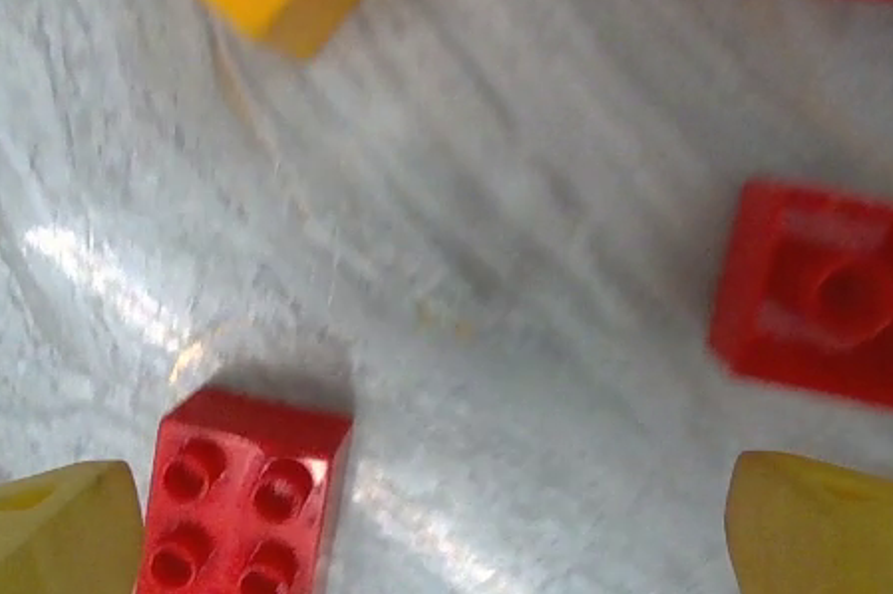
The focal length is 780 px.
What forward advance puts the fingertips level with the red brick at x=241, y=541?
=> 2.8cm
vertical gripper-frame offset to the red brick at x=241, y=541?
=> 4.0cm down
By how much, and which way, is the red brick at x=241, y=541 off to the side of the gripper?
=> 3.3cm to the left
